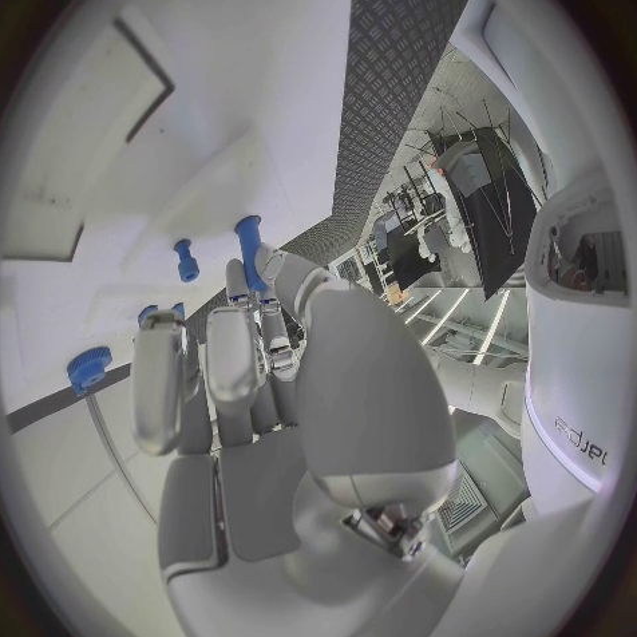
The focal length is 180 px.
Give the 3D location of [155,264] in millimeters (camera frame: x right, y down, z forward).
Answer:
(-109, -29, 89)

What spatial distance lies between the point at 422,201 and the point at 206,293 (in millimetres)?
2565

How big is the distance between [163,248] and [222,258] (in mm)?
66

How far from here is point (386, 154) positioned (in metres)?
0.146

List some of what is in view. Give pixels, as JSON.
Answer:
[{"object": "blue peg", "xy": [249, 244]}]

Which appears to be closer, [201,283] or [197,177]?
[197,177]

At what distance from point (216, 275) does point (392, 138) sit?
8.07 inches

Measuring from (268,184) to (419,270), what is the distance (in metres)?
3.065

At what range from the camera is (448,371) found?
326 millimetres

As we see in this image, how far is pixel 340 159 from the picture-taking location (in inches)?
5.04

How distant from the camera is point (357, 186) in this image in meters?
0.188

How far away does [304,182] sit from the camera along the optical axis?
126mm

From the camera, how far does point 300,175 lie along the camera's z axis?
11.5cm

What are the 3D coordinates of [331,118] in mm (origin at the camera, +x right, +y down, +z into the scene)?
(8, -93, 80)

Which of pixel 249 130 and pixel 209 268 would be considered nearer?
pixel 249 130

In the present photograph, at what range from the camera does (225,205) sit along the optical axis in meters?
0.094

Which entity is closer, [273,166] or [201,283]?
[273,166]

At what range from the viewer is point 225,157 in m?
0.066
